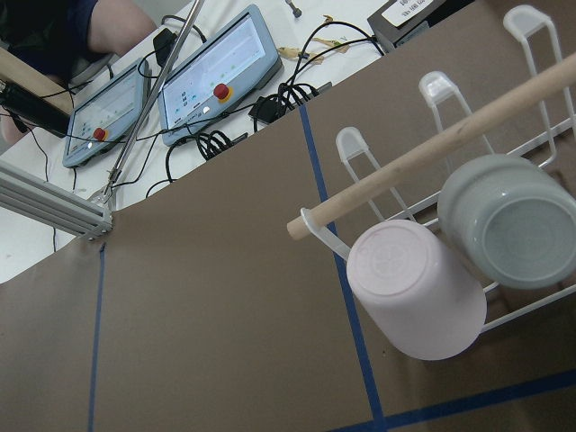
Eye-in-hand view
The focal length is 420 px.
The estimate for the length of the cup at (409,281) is 9.7 cm.
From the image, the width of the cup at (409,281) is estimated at 6.0 cm.
